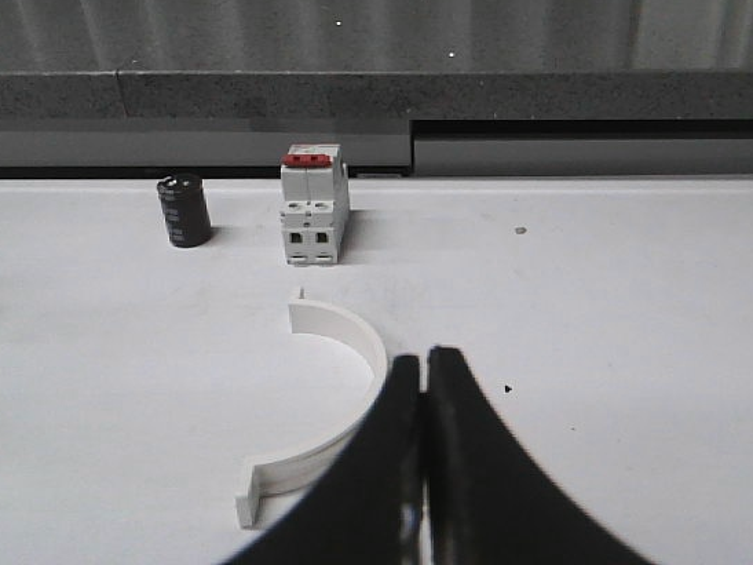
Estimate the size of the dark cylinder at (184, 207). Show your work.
Real span ~ 5.1 cm
Endpoints: (177, 175), (194, 245)
Span in pixels = sqrt((194 - 177)**2 + (245 - 175)**2) = 72 px
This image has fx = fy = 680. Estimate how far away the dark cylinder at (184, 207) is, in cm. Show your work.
Depth = focal length * real span / span in pixels = 680 * 5.1 / 72 = 48.2 cm
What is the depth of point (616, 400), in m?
0.353
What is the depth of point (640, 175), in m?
0.579
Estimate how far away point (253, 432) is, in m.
0.340
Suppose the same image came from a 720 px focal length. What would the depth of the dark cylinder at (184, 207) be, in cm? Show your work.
Depth = focal length * real span / span in pixels = 720 * 5.1 / 72 = 51.0 cm
